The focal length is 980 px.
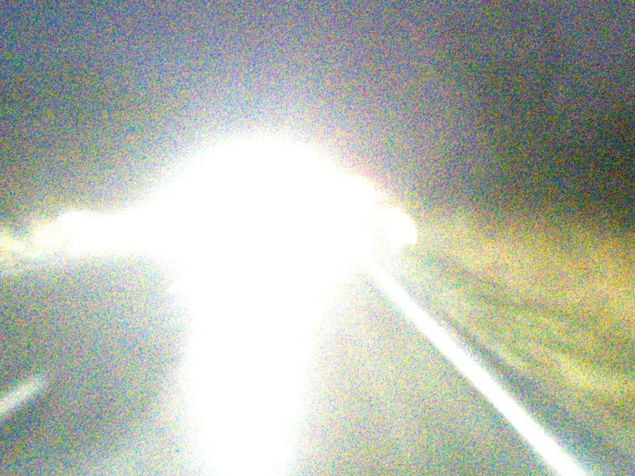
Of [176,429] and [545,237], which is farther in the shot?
[545,237]

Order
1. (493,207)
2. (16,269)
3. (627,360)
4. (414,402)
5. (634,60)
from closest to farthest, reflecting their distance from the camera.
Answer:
1. (414,402)
2. (627,360)
3. (634,60)
4. (16,269)
5. (493,207)

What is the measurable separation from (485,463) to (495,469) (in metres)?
0.10

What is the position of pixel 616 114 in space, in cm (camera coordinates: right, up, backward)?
(589, 231, -1907)

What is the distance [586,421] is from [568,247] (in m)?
13.6

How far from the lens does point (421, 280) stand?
723 inches

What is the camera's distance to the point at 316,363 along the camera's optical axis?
9.03 metres

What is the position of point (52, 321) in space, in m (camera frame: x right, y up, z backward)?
(-3.28, -0.98, -12.11)

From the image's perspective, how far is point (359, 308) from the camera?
13.6m

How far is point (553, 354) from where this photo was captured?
963 centimetres

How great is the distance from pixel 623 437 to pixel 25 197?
28.7m

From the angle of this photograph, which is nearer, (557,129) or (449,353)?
(449,353)

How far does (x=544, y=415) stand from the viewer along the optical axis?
6940 millimetres

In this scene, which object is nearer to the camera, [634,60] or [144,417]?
[144,417]

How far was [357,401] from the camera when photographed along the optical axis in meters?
7.43

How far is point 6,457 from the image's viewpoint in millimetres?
5900

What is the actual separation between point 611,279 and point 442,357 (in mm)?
7582

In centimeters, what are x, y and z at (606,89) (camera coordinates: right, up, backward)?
(571, 280, -1914)

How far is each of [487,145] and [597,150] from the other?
32.2ft

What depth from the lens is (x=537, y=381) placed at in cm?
845

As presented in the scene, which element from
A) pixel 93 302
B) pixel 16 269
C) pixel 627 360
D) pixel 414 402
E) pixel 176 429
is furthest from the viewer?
pixel 16 269

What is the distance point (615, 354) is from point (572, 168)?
9112mm

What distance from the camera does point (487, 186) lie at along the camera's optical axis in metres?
27.6
